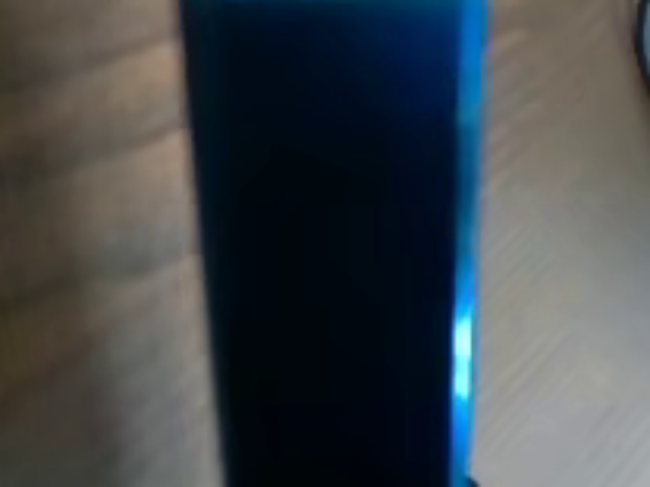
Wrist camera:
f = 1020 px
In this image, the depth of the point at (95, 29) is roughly 142 millimeters.
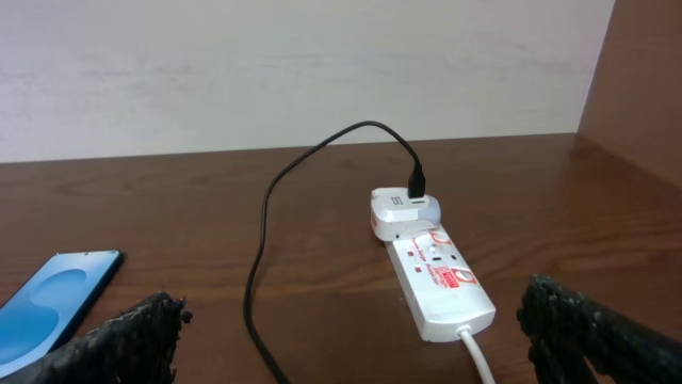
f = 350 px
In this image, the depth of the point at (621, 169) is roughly 533 millimeters.
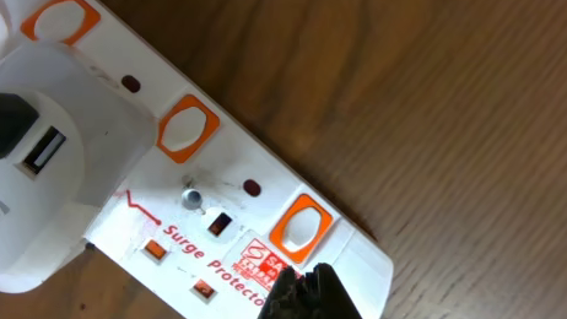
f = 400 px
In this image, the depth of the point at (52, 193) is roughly 107 millimeters.
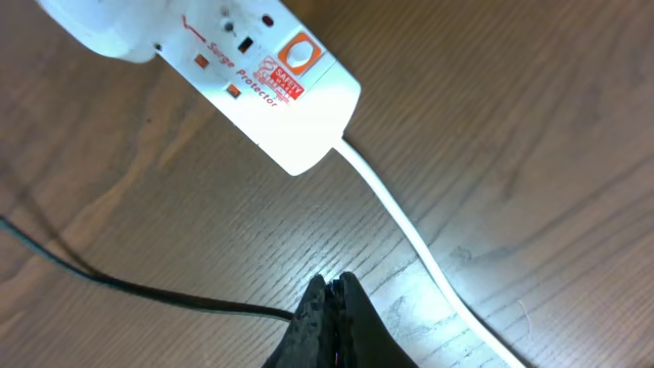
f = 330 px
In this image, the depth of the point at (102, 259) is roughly 220 millimeters.
